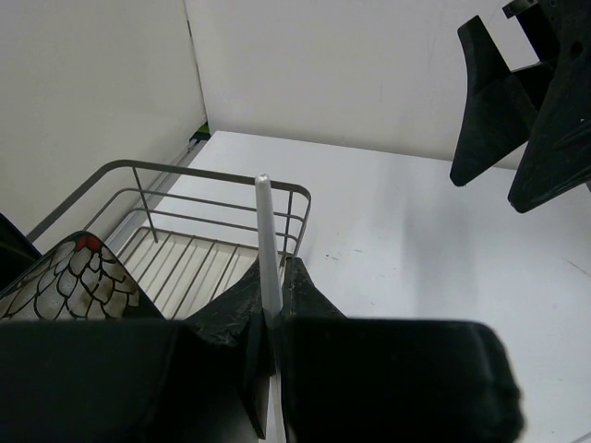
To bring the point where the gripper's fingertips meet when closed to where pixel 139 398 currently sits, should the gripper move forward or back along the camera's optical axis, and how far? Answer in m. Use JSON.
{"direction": "back", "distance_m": 0.117}

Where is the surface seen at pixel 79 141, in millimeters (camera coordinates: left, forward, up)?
(274, 457, 106)

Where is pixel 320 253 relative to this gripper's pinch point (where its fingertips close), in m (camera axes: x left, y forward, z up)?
(-0.042, 0.362, -0.023)

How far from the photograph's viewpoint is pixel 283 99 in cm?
68.9

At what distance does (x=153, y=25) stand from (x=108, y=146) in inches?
8.06

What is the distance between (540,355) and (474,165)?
265mm

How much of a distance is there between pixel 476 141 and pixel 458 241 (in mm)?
285

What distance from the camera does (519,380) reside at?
1.250 ft

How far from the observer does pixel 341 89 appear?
2.130 feet

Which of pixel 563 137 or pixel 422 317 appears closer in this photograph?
pixel 563 137

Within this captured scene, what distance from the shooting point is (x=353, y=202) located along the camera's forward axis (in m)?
0.589

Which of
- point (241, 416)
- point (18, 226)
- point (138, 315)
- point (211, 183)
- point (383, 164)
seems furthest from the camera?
point (383, 164)

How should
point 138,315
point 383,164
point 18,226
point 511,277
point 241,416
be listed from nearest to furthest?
point 241,416
point 138,315
point 18,226
point 511,277
point 383,164

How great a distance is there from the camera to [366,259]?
19.80 inches

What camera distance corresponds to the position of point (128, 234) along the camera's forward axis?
0.484 metres

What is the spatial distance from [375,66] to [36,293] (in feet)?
1.899

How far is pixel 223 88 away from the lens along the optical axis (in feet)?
2.320

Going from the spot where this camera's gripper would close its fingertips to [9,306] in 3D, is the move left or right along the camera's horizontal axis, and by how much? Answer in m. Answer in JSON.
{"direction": "left", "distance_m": 0.140}

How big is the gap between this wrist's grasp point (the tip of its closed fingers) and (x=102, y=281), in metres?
0.146

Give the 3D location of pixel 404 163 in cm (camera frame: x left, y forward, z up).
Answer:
(-20.2, 66.9, 11.3)

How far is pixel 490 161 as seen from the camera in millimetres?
280

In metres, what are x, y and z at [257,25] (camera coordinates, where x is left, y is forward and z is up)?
(0.065, 0.609, 0.338)

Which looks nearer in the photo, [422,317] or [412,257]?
[422,317]

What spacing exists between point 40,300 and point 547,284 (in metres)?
0.548

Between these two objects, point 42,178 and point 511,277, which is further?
point 511,277

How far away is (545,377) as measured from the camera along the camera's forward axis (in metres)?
0.384

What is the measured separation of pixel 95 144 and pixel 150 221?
13.0 cm
